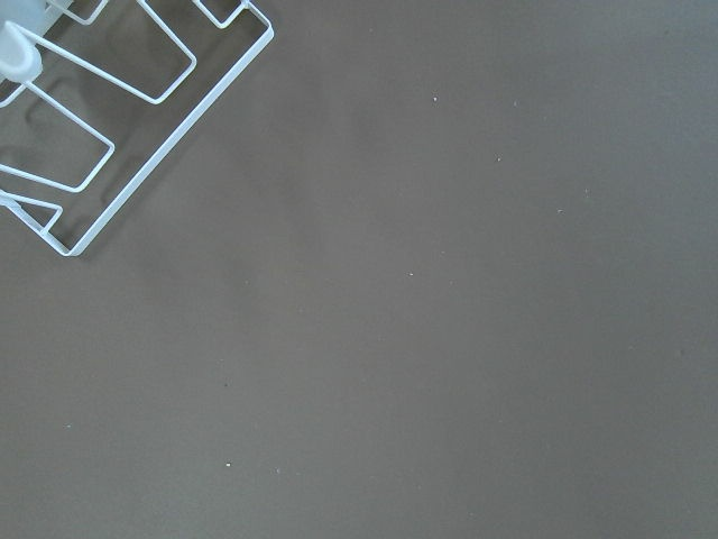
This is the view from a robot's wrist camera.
depth from camera for pixel (286, 378)
Measure in centimeters.
approx. 39.5 cm
depth from camera for pixel (646, 375)
Measure in centimeters.
approx. 39.8 cm
depth from camera for pixel (235, 177)
Measure in centimeters.
approx. 39.0 cm
depth from camera for pixel (614, 476)
Measure in centimeters.
approx. 40.0 cm
depth from camera for pixel (576, 103)
Measure in centimeters.
approx. 39.1 cm
